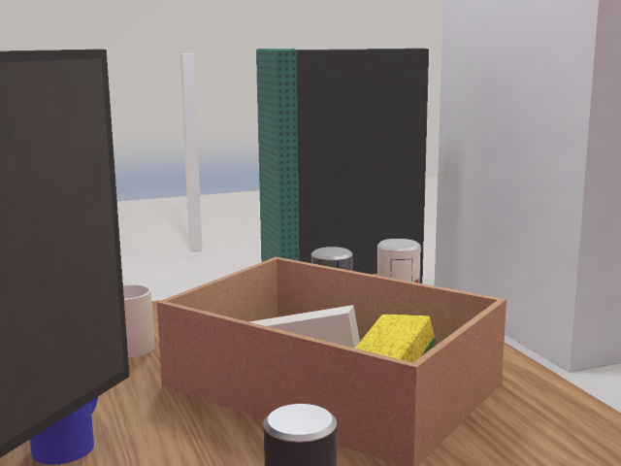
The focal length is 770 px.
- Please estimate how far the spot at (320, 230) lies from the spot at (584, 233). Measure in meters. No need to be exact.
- Just about 0.9 metres.
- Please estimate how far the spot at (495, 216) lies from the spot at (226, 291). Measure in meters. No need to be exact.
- Just about 1.9 metres.
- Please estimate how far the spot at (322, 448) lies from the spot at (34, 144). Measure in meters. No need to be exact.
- Just about 0.4 metres.
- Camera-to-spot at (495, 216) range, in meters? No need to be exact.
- The camera is 2.8 metres from the spot at (495, 216).
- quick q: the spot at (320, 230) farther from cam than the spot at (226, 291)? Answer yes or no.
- yes
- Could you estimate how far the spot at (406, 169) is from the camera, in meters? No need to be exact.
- Approximately 2.9 metres.
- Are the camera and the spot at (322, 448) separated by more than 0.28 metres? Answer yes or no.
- yes
